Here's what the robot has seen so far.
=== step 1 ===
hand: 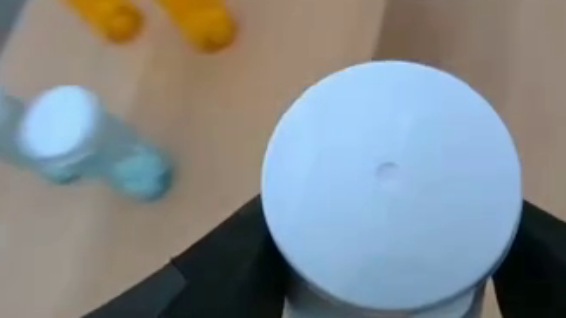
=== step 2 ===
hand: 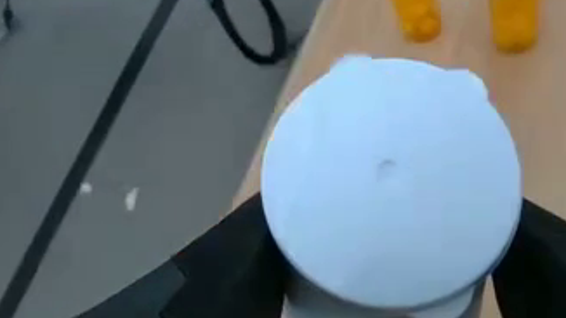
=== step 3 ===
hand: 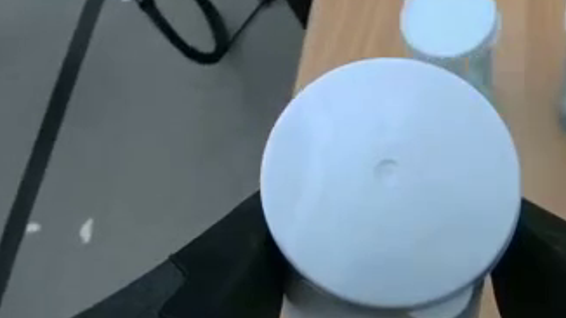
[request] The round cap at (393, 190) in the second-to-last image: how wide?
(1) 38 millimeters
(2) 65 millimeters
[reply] 1
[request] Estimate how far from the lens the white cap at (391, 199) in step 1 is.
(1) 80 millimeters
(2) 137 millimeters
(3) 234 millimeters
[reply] 1
